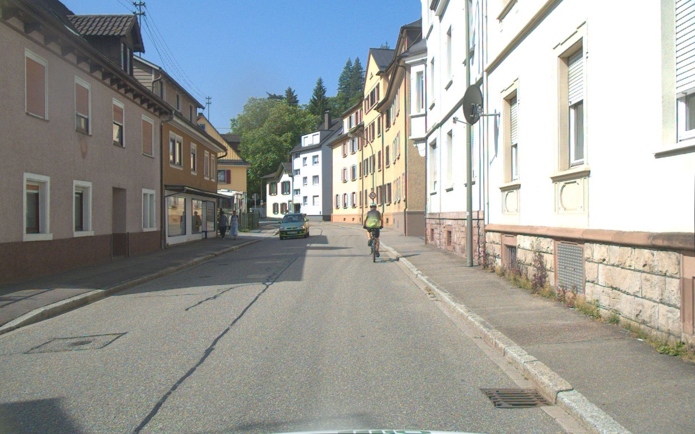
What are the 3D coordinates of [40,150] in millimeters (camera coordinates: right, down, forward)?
(-7332, -1412, 13711)

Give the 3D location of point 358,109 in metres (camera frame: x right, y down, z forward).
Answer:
(0.63, -10.82, 63.47)

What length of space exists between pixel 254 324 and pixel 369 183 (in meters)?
48.0

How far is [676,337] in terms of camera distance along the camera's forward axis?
5.82m

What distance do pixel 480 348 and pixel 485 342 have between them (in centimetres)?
42

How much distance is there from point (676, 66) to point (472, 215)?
29.0 ft

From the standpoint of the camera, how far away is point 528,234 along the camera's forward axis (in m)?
10.9

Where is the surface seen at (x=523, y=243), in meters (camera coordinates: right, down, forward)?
(3.24, 0.54, 11.09)

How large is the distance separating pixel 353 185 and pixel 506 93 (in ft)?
171

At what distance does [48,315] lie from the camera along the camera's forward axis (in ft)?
31.9

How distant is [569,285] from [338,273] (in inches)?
260

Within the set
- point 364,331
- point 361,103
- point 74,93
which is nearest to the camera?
point 364,331

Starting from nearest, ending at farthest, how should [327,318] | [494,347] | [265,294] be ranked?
[494,347] → [327,318] → [265,294]

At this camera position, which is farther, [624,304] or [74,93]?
[74,93]

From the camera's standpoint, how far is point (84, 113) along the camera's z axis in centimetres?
1630

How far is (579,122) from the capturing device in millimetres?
8951

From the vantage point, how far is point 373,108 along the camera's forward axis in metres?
53.0

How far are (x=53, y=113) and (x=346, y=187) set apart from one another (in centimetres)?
5344

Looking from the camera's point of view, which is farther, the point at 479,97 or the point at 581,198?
the point at 479,97

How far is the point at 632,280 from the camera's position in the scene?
6709 mm

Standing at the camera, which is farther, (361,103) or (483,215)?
(361,103)

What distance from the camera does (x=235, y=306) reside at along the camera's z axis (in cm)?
956

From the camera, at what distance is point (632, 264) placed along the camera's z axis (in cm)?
673
